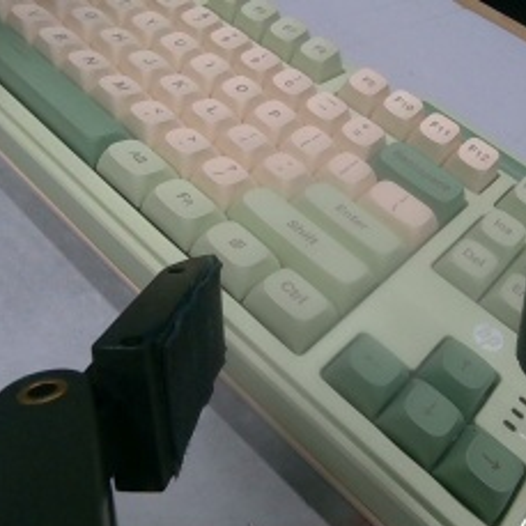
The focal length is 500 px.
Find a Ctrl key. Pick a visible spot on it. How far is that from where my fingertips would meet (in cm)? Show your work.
Where the fingertips would meet: at (371, 304), depth ≈ 11.2 cm
Ctrl key: at (290, 306), depth ≈ 13.9 cm
Forward = object depth - fingertip depth = 13.9 - 11.2 = 2.7 cm
Right of the fingertips ≈ -2.0 cm
Down from the fingertips ≈ 0.2 cm
Straight-line distance = √(forward² + right² + down²) = √(2.7² + (-2.0)² + 0.2²) = 3.4 cm
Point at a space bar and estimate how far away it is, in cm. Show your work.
Location: (31, 76)
Edge pixels: (5, 88), (38, 53)
Apparent size = √((38 - 5)² + (88 - 53)²) = 48 px
Physical size ≈ 1.8 cm
Distance = focal length × physical size / apparent size = 500 × 1.8 / 48 = 18.8 cm
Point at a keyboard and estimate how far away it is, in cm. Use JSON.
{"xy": [189, 120], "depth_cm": 18.2}
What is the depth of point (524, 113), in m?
0.316
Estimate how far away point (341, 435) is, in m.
0.127
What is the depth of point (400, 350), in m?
0.145
